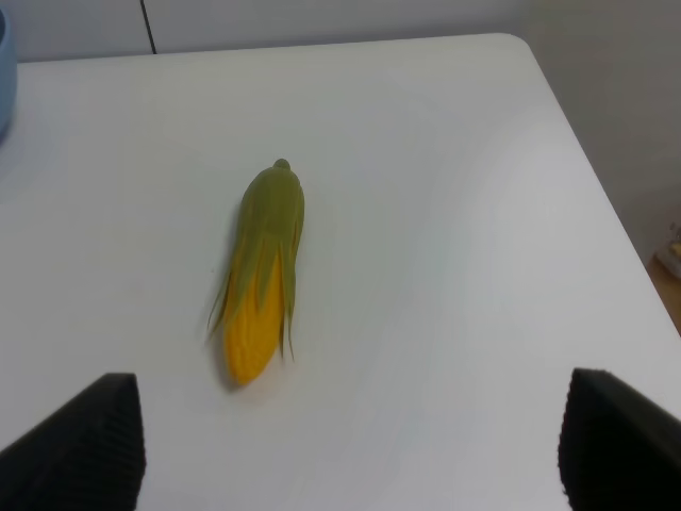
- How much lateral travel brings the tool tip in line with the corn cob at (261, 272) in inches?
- Left 2.2 in.
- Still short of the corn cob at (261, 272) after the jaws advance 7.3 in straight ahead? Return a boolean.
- True
